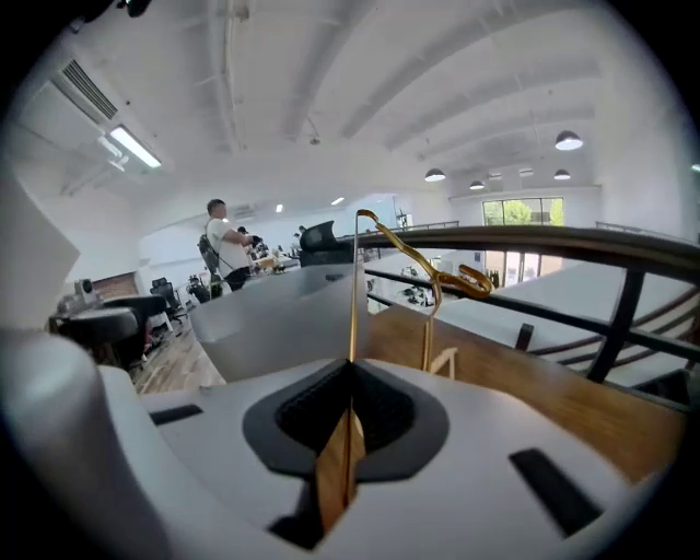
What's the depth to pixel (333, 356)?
297 millimeters
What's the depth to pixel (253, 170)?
2934 millimeters
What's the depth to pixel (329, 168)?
3717 millimeters
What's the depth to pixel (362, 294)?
376 millimeters
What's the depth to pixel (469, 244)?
465 millimeters
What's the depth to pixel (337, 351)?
308 millimeters
